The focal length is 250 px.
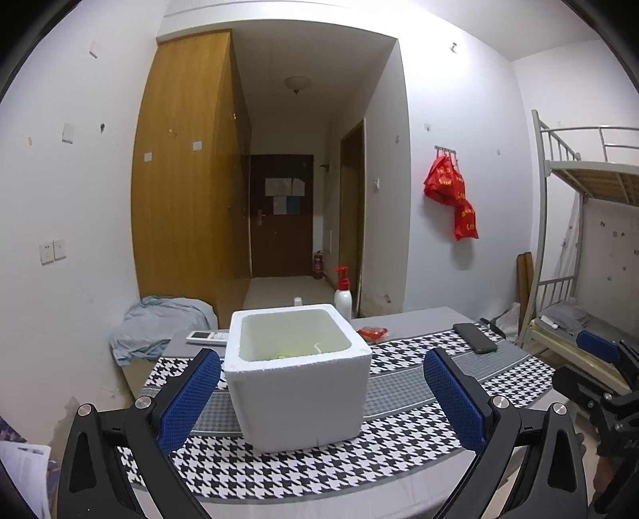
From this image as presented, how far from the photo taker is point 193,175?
1.275 m

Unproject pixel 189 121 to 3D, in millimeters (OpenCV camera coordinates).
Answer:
(-843, -1001, 1167)

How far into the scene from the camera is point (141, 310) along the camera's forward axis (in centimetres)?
124.4

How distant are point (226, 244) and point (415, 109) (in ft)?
5.914

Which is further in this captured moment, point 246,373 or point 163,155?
point 163,155

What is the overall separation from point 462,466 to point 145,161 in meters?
1.937

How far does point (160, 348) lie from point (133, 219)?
89.7 cm

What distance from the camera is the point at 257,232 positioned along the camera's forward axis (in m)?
3.888

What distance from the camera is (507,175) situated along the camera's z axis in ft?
5.250

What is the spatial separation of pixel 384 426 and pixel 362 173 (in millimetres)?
2305

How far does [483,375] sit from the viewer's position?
1.415ft

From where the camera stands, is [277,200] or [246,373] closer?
[246,373]

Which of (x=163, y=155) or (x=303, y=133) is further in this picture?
(x=303, y=133)

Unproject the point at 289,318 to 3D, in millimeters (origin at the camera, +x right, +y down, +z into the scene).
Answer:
(-54, 70, 412)

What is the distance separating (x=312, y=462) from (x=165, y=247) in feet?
5.025

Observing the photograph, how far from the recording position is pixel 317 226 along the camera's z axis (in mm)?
4067

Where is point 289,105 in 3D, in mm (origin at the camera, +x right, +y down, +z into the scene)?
(-427, -2319, 2694)

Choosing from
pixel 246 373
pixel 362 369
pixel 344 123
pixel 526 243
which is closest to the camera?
pixel 246 373

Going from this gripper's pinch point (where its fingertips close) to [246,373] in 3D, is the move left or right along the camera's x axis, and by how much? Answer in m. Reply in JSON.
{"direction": "left", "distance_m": 0.080}

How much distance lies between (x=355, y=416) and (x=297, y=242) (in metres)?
3.875

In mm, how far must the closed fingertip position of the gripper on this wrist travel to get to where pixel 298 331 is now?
298

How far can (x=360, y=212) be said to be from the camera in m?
2.535

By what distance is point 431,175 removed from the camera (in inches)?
54.84

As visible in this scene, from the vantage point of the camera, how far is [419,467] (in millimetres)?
249

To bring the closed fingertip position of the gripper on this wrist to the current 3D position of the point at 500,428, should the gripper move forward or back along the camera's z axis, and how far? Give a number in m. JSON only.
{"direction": "back", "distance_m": 0.080}

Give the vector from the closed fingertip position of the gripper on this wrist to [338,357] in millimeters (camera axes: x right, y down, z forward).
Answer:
(19, 57, 140)

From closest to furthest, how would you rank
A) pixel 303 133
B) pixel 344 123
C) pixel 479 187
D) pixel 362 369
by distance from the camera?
pixel 362 369, pixel 479 187, pixel 344 123, pixel 303 133
